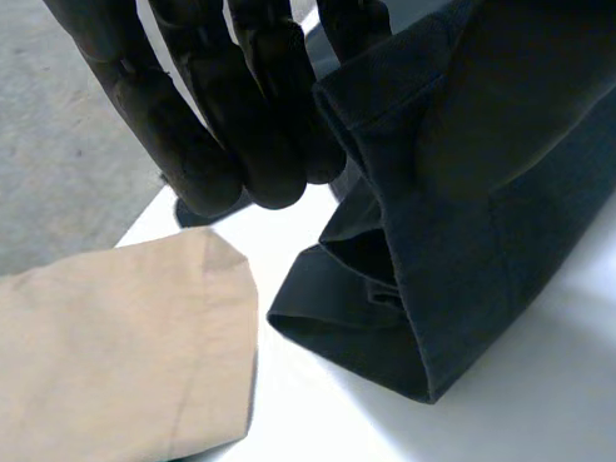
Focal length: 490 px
The point at <283, 343> or the point at <93, 133>, farther from camera?
(1) the point at <283, 343>
(2) the point at <93, 133>
2
how far apart the point at <263, 286> and the point at <74, 209>
(1) 23.1 cm
(2) 86.1 cm
(3) 55.5 cm
(4) 35.8 cm
4
Tell me the distance from the camera to the point at <74, 209>.
(1) 87.5 cm
(2) 56.4 cm
2
What is the depth value of the point at <189, 423>?
(1) 5.7 cm
(2) 11.5 cm
(3) 2.8 cm
(4) 23.3 cm
4
Range to the point at <119, 398>?
(1) 44.7 cm
(2) 13.3 cm
(3) 82.0 cm
(4) 24.3 cm
4
Please report the distance between the lens and the point at <263, 286>.
(1) 30.2 cm
(2) 17.5 cm
1
